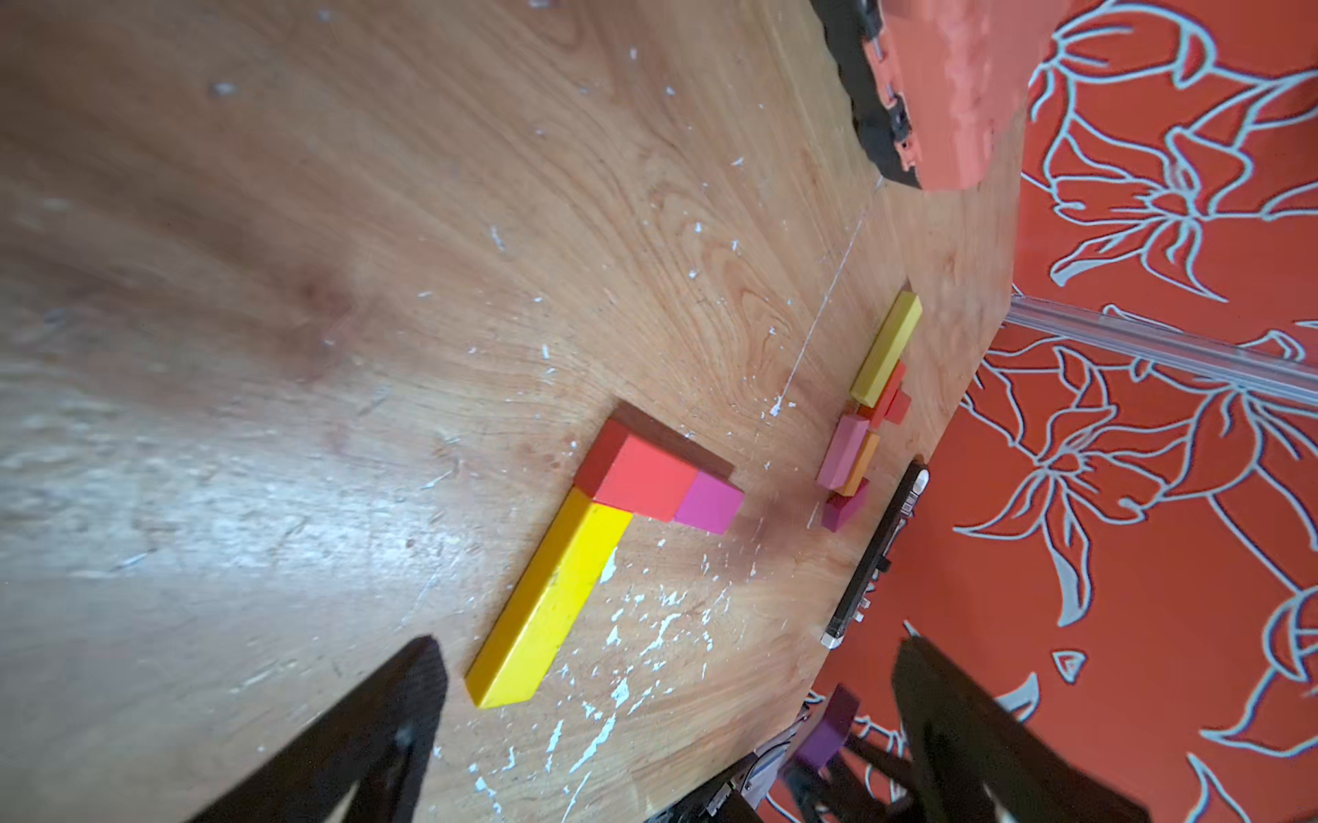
1. Grasp planning: width of the red block at column 633, row 478 (metres)?
0.030
2. Check whether the yellow block at column 587, row 527 measures more than 0.019 m from side to side. (yes/no)
yes
3. How long would the yellow block at column 587, row 527 be if I held it up to a ruler (metres)?
0.090
